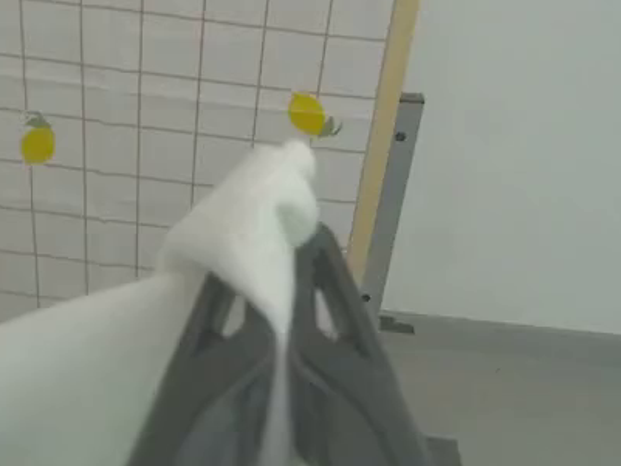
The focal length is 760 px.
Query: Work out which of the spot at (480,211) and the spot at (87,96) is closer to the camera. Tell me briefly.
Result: Should be the spot at (87,96).
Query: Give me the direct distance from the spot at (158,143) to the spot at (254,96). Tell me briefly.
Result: Around 8.7 cm.
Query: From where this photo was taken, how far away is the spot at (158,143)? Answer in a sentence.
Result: The depth is 58.9 cm.
